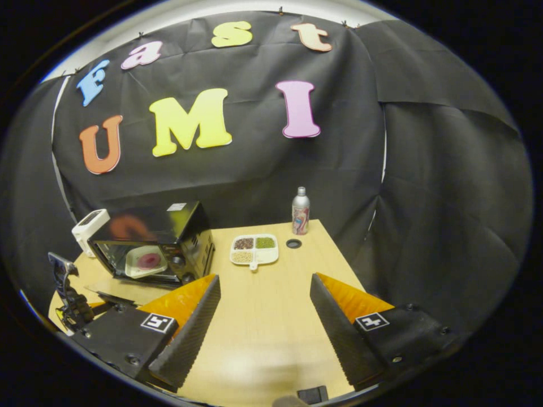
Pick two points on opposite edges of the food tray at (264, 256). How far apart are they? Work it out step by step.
True size ~ 16.0 cm
Edge pixels: (229, 253), (278, 251)
Size in the image = sqrt((278 - 229)**2 + (253 - 251)**2) = 49 px
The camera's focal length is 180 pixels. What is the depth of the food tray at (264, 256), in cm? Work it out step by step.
Depth = focal length * true size / size in the image = 180 * 16.0 / 49 = 58.8 cm
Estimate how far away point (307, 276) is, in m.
0.463
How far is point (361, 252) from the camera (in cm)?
96.5
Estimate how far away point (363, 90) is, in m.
0.579
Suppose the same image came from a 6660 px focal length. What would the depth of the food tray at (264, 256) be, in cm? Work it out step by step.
Depth = focal length * true size / size in the image = 6660 * 16.0 / 49 = 2174.7 cm
